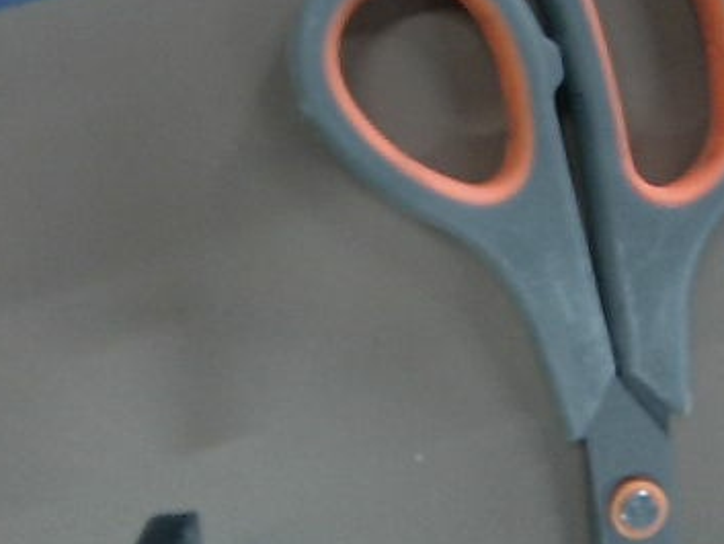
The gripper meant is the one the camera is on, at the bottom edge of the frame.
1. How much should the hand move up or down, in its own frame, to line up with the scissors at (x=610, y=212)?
0.054 m up.
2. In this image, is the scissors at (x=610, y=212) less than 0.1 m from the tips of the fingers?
Yes.
